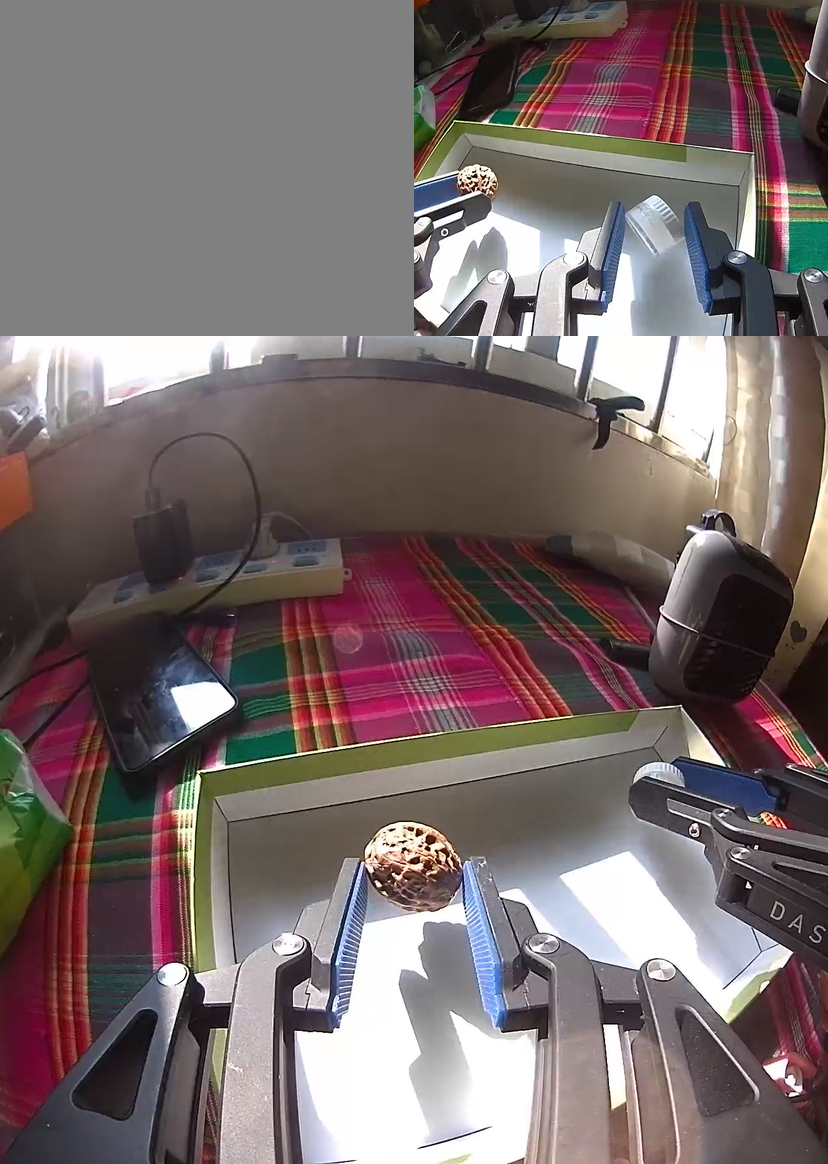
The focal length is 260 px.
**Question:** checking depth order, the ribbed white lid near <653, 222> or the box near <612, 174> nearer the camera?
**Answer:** the ribbed white lid

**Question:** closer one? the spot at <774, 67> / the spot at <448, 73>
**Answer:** the spot at <774, 67>

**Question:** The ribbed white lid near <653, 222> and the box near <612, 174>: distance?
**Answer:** about 70 millimetres

